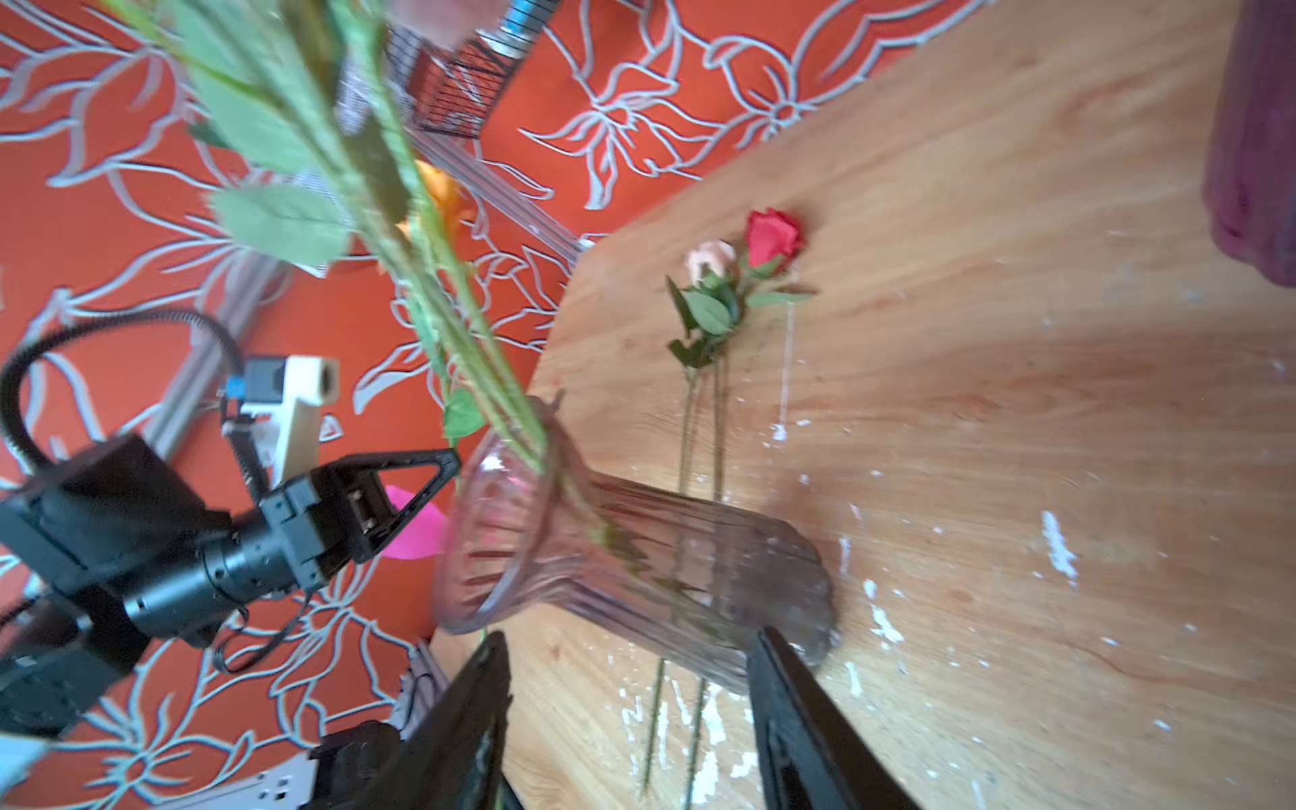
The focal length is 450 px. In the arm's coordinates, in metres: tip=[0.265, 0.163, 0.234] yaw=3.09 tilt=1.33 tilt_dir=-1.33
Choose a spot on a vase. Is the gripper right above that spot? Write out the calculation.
Vase: pixel (681, 572)
Spot straight below the gripper: (996, 738)
Offset right in the image ≈ -0.070 m
Offset up in the image ≈ 0.059 m
Image right, in the arm's axes = (cos(yaw), sin(yaw)) = (cos(3.09), sin(3.09)) = (-0.999, 0.052)
Image up, in the arm's axes = (-sin(yaw), cos(yaw)) = (-0.052, -0.999)
Move = offset right × image right + offset up × image up = -0.070 × (-0.999, 0.052) + 0.059 × (-0.052, -0.999) = (0.067, -0.063) m
Target = tip + move = (0.265, 0.163) + (0.067, -0.063) = (0.332, 0.100) m
Distance to move = √(0.067² + (-0.063)²) = 0.092 m
Lined up (within 0.02 m)? 0.092 ≥ 0.02, so no
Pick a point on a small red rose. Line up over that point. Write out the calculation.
Small red rose: pixel (771, 229)
Spot straight below the gripper: (996, 738)
Offset right in the image ≈ 0.002 m
Offset up in the image ≈ 0.350 m
Image right, in the arm's axes = (cos(yaw), sin(yaw)) = (cos(3.09), sin(3.09)) = (-0.999, 0.052)
Image up, in the arm's axes = (-sin(yaw), cos(yaw)) = (-0.052, -0.999)
Move = offset right × image right + offset up × image up = 0.002 × (-0.999, 0.052) + 0.350 × (-0.052, -0.999) = (-0.020, -0.350) m
Target = tip + move = (0.265, 0.163) + (-0.020, -0.350) = (0.245, -0.187) m
Distance to move = √((-0.020)² + (-0.350)²) = 0.351 m
Lined up before moving (within 0.02 m)? 0.351 ≥ 0.02, so no
